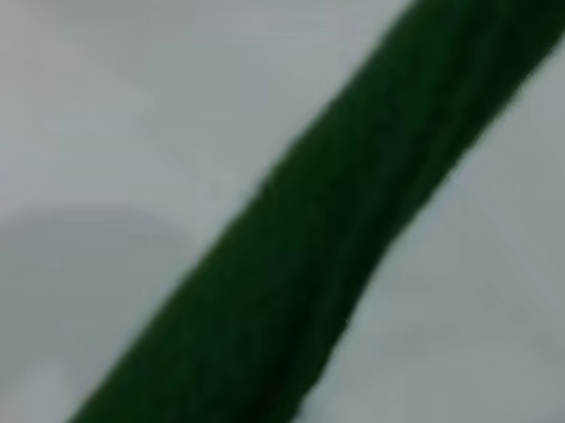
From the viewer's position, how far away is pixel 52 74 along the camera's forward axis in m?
0.53

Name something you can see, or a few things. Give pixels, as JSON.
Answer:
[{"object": "handle", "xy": [263, 353]}]

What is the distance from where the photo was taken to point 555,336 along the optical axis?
41.4 cm

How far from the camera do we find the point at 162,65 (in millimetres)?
540

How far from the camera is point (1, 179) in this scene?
46.2cm

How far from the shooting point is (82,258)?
422mm
